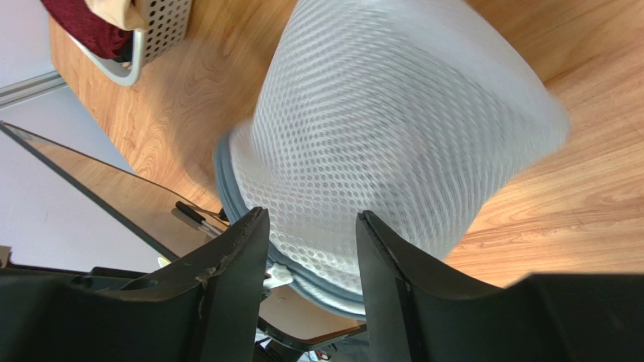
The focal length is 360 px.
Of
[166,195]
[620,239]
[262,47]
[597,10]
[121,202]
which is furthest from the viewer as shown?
[166,195]

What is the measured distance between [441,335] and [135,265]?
3.048ft

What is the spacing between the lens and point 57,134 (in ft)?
2.711

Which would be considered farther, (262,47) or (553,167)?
(262,47)

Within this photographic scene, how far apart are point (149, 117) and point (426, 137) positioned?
1.953ft

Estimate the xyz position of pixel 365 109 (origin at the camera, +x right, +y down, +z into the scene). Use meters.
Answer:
(0.019, -0.031, 0.159)

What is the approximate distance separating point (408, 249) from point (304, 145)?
0.283 feet

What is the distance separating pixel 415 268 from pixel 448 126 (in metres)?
0.092

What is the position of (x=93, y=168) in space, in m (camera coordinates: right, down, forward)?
(-0.255, -0.014, 0.395)

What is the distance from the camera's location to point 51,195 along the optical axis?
789mm

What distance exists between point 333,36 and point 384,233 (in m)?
0.095

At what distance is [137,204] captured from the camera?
35.3cm

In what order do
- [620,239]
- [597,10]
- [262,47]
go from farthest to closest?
1. [262,47]
2. [620,239]
3. [597,10]

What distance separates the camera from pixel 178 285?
0.069 metres

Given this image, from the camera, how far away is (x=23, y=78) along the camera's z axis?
2.617 ft

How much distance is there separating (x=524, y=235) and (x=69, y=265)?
0.868 m

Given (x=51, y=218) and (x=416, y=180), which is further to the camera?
(x=51, y=218)

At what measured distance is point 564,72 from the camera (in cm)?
22.2

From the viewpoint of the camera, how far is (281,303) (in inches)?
9.80

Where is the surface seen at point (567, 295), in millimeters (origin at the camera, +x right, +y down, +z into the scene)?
(22, 10, 34)

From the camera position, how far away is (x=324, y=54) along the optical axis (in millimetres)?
162

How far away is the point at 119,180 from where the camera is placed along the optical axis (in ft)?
1.387

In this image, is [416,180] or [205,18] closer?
[416,180]
